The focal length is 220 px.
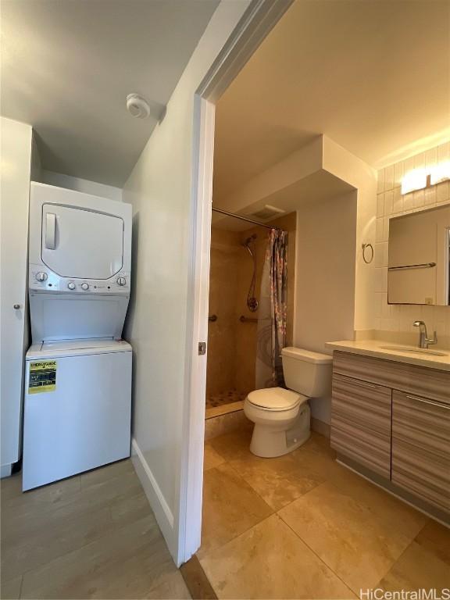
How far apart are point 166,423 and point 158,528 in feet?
1.71

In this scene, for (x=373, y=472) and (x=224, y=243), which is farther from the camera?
(x=224, y=243)

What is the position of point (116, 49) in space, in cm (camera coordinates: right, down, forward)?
(-50, -115, 103)

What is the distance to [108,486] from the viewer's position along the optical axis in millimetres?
1412

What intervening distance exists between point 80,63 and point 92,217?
0.81 m

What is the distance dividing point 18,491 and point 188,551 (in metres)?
1.15

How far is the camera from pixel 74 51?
1.05m

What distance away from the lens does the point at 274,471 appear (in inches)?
61.0

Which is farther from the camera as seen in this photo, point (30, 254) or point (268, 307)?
point (268, 307)

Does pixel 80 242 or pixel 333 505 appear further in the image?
pixel 80 242

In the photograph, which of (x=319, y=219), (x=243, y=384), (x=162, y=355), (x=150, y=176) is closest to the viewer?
(x=162, y=355)

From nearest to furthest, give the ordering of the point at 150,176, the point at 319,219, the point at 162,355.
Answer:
the point at 162,355, the point at 150,176, the point at 319,219

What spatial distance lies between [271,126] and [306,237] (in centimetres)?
103

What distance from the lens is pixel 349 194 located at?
6.21 ft

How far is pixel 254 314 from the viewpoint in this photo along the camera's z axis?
2746 millimetres

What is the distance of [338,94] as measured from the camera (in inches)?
50.4

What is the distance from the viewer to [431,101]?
1.32 metres

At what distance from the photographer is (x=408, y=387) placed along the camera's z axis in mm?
1271

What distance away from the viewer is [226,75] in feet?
2.82

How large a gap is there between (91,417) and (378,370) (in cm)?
190

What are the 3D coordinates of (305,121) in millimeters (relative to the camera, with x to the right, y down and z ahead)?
(529, -1168, 1470)

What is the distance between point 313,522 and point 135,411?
1286 millimetres

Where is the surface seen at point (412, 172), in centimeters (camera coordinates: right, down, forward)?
(147, -100, 177)
